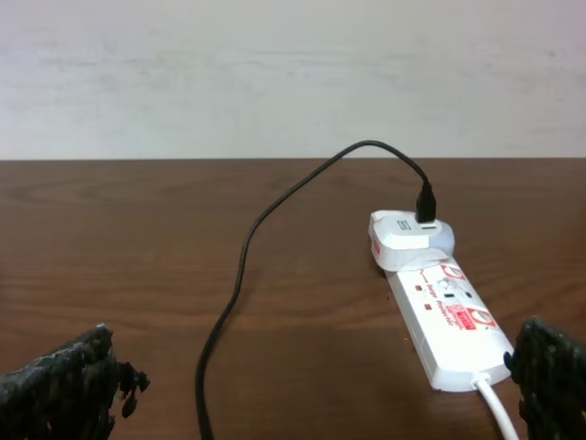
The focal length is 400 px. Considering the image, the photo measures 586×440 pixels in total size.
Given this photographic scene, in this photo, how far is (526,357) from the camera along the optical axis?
0.082 m

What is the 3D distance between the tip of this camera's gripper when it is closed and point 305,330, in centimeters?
23.6

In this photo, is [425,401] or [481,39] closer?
[425,401]

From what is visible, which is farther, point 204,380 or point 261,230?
point 261,230

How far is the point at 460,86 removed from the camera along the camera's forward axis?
1.911 feet

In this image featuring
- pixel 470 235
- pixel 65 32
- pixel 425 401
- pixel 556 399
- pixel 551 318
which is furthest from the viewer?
pixel 65 32

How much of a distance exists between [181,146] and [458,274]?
44.3 centimetres

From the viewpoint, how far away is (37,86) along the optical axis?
21.91 inches

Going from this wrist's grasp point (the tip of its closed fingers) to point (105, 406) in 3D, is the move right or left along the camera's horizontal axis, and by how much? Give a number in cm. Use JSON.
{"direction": "left", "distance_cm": 4.7}

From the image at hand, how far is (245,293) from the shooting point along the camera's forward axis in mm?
361

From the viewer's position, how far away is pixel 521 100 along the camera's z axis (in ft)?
1.959

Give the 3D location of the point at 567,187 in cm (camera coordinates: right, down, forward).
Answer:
(39.0, -4.6, 54.6)

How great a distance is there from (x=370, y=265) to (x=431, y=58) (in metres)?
0.345

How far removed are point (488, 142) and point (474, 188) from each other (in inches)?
5.50

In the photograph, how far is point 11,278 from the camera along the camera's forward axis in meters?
0.380

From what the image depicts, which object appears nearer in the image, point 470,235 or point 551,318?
point 551,318

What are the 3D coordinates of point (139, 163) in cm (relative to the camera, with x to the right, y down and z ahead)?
(-23.1, -8.6, 60.6)

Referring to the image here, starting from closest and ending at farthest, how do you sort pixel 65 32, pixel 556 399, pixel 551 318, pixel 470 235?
pixel 556 399 → pixel 551 318 → pixel 470 235 → pixel 65 32

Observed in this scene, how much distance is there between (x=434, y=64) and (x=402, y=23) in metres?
0.075

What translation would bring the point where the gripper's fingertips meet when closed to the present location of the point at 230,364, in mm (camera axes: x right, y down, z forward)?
(-49, 73, 201)

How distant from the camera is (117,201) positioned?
508 mm

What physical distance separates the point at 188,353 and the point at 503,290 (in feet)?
0.939

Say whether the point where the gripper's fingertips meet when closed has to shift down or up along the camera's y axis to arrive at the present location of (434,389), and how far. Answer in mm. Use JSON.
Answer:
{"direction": "down", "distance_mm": 85}

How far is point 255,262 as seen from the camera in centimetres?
40.2

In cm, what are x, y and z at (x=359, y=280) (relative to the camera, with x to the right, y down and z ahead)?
(6.4, 5.8, 37.8)

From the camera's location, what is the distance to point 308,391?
27.6 centimetres
